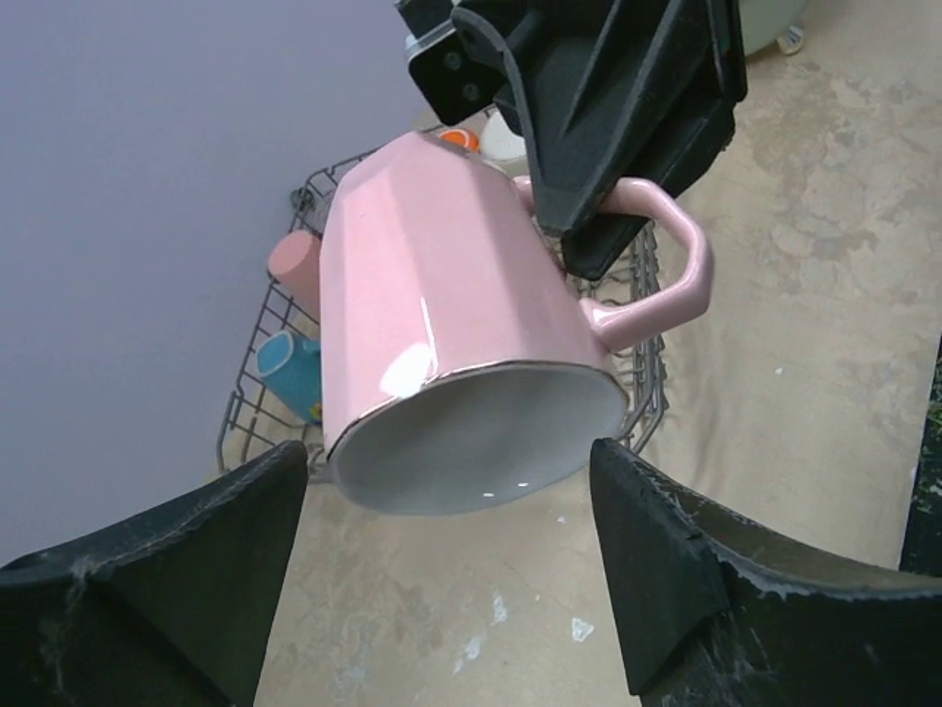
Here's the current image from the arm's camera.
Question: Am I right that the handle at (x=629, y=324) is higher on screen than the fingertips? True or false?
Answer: True.

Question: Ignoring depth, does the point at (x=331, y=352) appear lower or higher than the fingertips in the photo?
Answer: In the photo, the point at (x=331, y=352) appears higher than the fingertips.

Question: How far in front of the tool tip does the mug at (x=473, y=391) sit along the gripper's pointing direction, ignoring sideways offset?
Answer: Something like 1.8 centimetres.

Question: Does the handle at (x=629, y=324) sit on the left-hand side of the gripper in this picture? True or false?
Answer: False.

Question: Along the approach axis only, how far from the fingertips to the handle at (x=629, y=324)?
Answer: Something like 2.3 centimetres.

